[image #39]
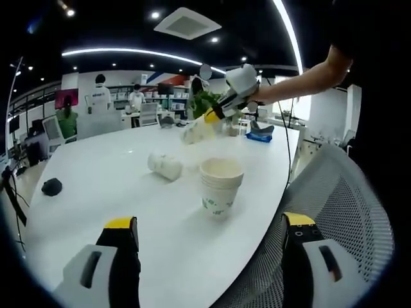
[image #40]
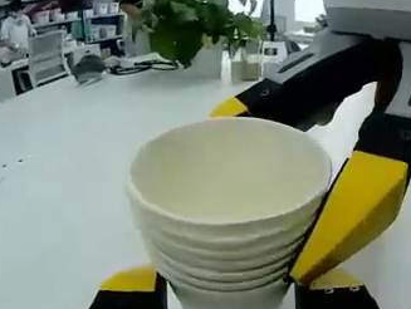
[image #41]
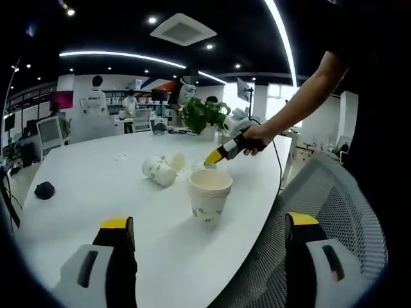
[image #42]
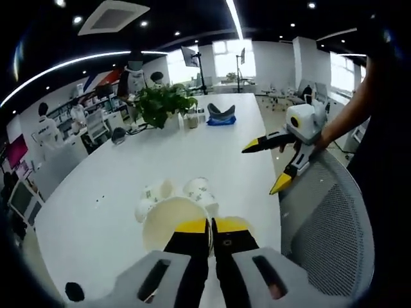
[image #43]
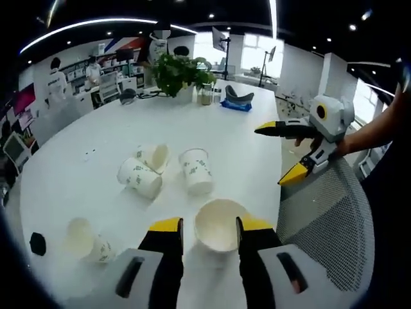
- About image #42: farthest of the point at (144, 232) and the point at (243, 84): point at (243, 84)
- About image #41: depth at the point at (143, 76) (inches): 183
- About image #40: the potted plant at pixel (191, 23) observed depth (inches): 25
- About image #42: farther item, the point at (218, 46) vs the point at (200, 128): point at (218, 46)
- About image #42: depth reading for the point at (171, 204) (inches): 5
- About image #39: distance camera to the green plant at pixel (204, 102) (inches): 32
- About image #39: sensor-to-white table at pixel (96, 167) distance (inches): 15
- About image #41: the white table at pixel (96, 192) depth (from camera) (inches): 10
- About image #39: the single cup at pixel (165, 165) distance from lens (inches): 14
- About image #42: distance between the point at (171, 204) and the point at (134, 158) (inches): 23
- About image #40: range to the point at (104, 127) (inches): 19
